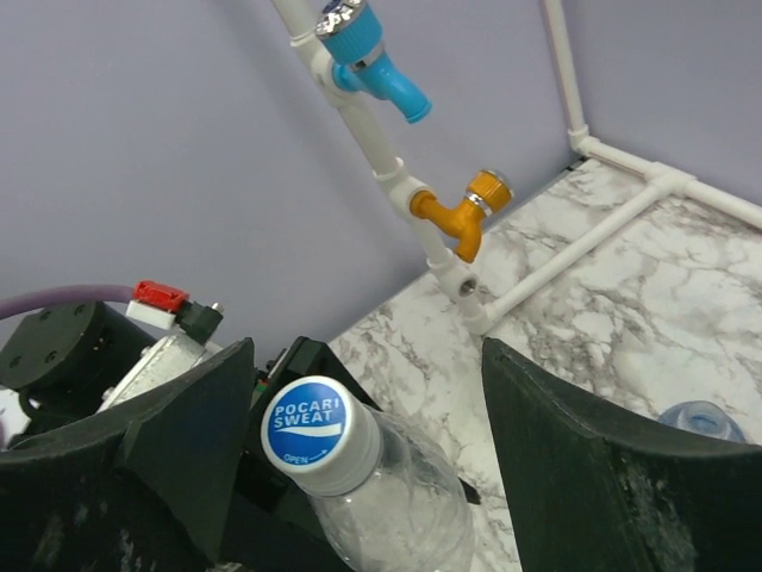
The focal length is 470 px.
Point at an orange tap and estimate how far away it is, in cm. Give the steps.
Position in the image: (488, 193)
Opposite edges: (442, 230), (494, 173)
Size in pixels = √((494 − 442)² + (230 − 173)²) = 77 px
Physical size ≈ 6.8 cm
Depth = focal length × physical size / size in pixels = 470 × 6.8 / 77 = 41.5 cm
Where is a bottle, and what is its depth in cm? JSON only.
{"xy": [703, 417], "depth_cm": 33.3}
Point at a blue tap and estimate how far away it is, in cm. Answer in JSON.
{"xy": [350, 32], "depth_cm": 28.4}
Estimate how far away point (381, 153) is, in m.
0.46
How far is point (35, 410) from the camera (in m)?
0.22
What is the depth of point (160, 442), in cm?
8.8
